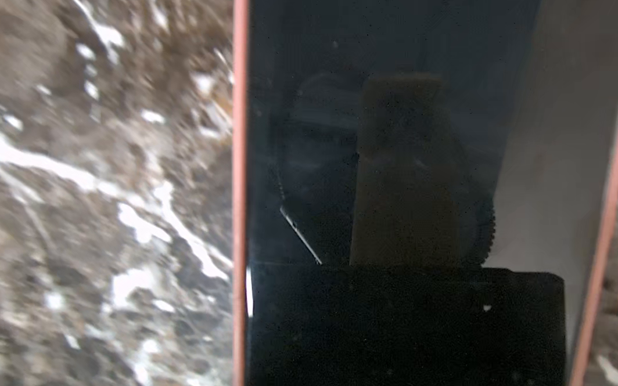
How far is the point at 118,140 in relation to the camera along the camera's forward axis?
0.137 metres

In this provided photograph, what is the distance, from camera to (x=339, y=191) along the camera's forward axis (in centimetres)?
8.6

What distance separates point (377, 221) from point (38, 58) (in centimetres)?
12.5

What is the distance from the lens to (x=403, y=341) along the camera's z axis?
8.3 centimetres

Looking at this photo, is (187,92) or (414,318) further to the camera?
(187,92)

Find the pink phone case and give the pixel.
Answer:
(239, 108)

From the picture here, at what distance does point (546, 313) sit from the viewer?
75 millimetres

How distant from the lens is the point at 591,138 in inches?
2.77

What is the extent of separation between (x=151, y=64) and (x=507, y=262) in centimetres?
11.0

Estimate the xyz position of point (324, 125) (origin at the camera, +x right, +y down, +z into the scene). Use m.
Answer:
(0.004, -0.014, 0.086)

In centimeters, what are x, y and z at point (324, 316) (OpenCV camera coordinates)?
(0.4, 2.6, 8.7)

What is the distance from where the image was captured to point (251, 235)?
92mm

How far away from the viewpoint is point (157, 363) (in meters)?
0.144

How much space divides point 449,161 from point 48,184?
137 mm

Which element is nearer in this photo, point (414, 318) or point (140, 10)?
point (414, 318)

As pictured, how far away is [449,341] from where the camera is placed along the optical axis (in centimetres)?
8.1

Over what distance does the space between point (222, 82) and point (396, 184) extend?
59mm
